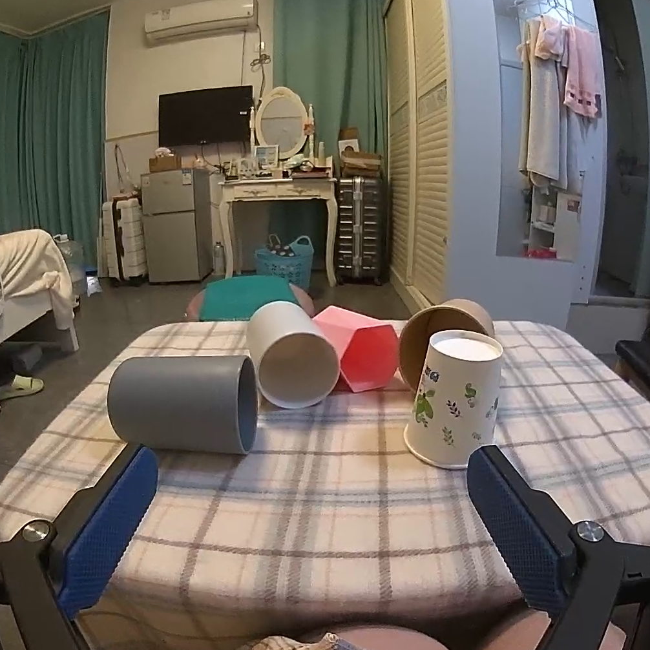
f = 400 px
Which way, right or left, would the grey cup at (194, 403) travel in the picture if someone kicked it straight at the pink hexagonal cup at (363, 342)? Right
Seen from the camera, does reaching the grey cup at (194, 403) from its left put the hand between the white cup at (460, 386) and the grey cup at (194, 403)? No
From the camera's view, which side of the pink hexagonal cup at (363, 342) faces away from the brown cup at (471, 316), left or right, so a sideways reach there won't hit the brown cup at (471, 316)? Left
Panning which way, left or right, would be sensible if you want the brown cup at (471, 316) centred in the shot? Right
